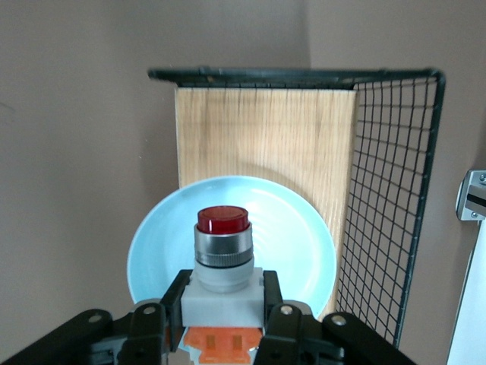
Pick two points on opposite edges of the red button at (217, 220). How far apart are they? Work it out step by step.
True size ≈ 2.3 cm
Endpoints: (198, 220), (248, 220)
Size in pixels = 248 - 198 = 50 px
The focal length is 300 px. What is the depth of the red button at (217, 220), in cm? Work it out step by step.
Distance = focal length · true size / size in pixels = 300 · 2.3 / 50 = 13.8 cm
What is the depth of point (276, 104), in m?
0.24
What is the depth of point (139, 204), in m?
0.42
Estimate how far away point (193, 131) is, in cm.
24.1
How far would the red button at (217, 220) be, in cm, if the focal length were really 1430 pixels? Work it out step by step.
Distance = focal length · true size / size in pixels = 1430 · 2.3 / 50 = 65.8 cm
